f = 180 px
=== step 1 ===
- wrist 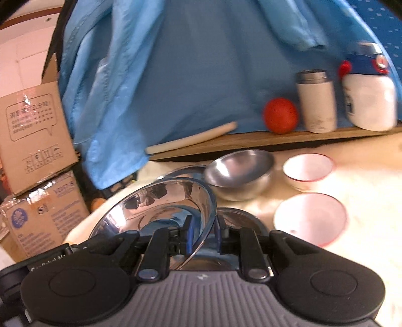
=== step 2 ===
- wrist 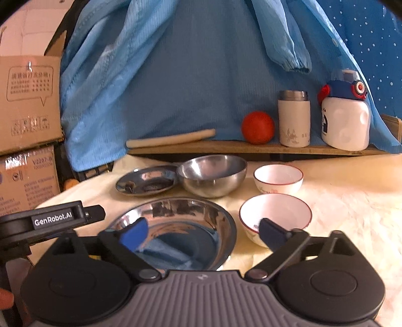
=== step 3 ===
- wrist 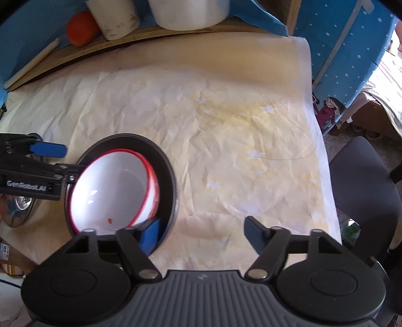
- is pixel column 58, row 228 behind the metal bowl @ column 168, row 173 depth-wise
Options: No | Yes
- Yes
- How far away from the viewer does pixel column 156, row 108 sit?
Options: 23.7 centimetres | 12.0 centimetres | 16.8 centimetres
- 23.7 centimetres
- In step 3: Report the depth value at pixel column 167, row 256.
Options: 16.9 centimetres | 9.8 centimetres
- 16.9 centimetres
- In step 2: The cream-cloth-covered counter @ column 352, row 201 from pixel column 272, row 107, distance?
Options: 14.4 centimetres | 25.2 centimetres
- 25.2 centimetres
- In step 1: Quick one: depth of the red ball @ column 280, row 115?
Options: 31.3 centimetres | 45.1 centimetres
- 31.3 centimetres
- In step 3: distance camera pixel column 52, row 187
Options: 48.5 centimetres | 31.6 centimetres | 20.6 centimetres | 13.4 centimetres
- 13.4 centimetres
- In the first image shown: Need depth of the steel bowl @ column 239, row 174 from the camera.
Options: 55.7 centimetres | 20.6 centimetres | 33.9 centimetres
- 33.9 centimetres
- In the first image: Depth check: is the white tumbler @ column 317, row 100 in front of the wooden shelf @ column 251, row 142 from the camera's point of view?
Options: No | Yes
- Yes
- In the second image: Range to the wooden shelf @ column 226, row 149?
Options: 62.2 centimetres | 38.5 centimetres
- 38.5 centimetres
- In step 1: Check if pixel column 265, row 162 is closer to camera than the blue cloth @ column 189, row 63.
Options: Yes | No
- Yes
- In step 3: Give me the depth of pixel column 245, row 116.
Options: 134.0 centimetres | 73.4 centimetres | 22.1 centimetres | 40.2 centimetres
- 22.1 centimetres
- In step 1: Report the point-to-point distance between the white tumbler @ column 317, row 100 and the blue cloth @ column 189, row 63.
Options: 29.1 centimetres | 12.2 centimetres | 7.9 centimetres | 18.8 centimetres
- 29.1 centimetres
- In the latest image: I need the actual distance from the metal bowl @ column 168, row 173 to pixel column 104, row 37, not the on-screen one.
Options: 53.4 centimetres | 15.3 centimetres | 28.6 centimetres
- 28.6 centimetres
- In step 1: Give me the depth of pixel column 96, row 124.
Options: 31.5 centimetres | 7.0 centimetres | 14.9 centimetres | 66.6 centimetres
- 31.5 centimetres
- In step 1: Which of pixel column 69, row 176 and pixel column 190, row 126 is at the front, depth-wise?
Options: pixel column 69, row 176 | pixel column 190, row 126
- pixel column 69, row 176
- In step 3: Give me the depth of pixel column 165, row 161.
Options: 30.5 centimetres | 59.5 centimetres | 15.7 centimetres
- 15.7 centimetres
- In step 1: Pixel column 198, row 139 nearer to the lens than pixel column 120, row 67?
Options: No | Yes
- No
